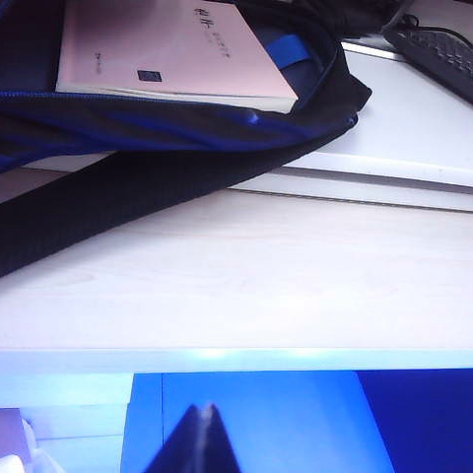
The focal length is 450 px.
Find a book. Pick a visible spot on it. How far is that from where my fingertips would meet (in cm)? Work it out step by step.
Where the fingertips would meet: pixel (205, 417), depth ≈ 9.5 cm
Book: pixel (167, 50), depth ≈ 33.7 cm
Ahead = object depth − fingertip depth = 33.7 − 9.5 = 24.2 cm
Right of the fingertips ≈ -5.2 cm
Down from the fingertips ≈ -17.9 cm
Distance = √(ahead² + right² + down²) = √(24.2² + (-5.2)² + (-17.9)²) = 30.5 cm
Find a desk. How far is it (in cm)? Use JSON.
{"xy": [250, 286], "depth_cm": 31.5}
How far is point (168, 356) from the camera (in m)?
0.263
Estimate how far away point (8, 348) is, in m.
0.238
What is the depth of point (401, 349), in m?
0.308
